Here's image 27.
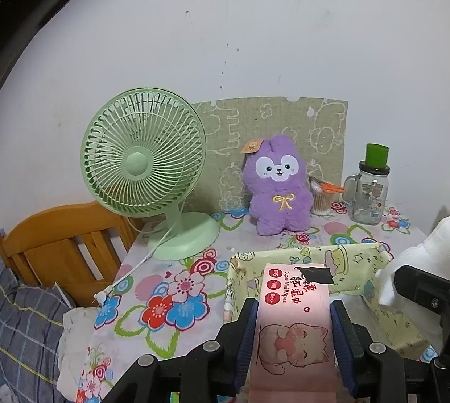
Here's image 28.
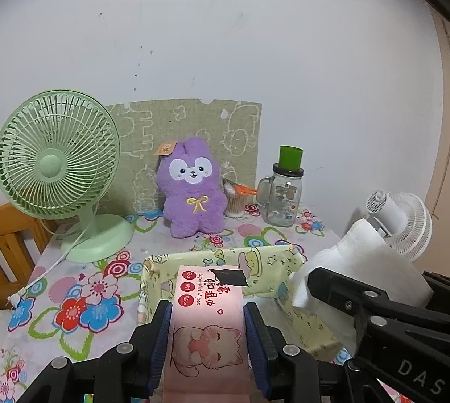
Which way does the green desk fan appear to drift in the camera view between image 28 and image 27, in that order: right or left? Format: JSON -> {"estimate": "right"}
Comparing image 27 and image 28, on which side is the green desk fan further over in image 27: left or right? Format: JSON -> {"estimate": "right"}
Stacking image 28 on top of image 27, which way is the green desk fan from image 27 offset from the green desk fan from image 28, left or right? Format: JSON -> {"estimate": "right"}
